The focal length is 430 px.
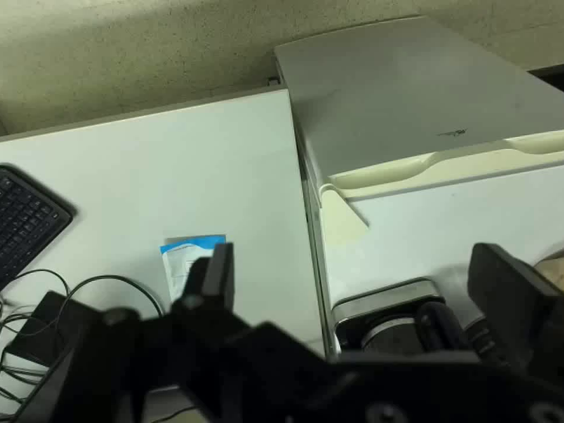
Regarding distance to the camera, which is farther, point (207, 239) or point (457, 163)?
point (207, 239)

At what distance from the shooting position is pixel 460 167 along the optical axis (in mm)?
661

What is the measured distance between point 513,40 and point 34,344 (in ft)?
5.25

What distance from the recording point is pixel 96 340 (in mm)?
98

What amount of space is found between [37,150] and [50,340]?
491 mm

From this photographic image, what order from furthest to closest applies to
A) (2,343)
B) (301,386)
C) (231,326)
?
(2,343), (231,326), (301,386)

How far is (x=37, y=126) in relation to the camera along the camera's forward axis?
4.595 feet

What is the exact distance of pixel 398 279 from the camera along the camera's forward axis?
786 millimetres

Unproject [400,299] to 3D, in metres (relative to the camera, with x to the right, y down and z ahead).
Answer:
(0.212, 0.157, 0.773)

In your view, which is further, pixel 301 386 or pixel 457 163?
pixel 457 163

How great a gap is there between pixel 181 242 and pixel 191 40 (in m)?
0.71

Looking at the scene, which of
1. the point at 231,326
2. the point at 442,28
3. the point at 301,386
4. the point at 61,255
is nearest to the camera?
the point at 301,386

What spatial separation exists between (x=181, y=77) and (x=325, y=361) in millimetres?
1384

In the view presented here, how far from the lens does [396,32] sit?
1221mm

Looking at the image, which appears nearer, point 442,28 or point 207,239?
point 207,239

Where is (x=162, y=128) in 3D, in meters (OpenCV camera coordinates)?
(-0.210, -0.145, 0.752)

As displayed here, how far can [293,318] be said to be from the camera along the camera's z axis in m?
1.04

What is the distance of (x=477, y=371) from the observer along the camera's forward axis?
0.09 meters

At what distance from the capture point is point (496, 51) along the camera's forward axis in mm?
1386

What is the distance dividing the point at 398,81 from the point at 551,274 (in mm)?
472

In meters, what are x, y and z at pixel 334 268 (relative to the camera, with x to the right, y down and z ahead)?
(0.092, 0.101, 0.760)

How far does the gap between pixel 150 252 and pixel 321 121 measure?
1.456ft

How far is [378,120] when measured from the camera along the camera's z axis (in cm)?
78.9
